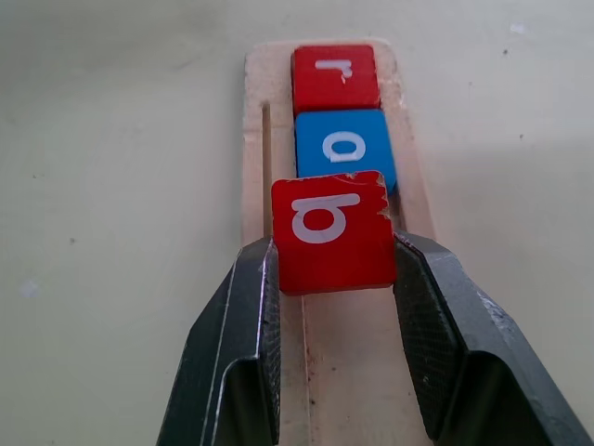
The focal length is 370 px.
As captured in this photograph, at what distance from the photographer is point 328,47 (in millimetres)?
139

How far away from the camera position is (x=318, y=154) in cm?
11.9

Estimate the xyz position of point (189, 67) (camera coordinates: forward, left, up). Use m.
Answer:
(0.143, 0.041, 0.061)

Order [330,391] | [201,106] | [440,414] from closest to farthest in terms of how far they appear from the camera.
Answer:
[440,414] < [330,391] < [201,106]

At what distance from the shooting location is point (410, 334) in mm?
79

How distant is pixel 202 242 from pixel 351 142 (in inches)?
2.27

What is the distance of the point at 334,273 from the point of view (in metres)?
0.091

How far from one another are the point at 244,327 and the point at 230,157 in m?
0.075

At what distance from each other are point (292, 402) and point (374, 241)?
0.153 ft

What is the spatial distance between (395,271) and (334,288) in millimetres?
16

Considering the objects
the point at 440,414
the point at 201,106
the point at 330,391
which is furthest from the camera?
the point at 201,106

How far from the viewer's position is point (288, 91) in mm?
138

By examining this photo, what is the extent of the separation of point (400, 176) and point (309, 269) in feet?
0.169

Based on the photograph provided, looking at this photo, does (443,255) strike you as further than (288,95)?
No

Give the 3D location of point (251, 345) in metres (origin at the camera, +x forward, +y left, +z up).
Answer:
(0.060, 0.007, -0.020)

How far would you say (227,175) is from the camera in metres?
0.122

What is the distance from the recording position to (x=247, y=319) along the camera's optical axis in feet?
0.213

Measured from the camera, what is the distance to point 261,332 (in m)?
0.063

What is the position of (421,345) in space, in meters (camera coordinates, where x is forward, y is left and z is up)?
(0.072, -0.025, -0.024)

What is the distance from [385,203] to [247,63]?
0.282 ft

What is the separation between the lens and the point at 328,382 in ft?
0.313

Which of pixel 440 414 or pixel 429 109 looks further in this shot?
pixel 429 109

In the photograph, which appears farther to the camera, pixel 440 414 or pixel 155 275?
pixel 155 275
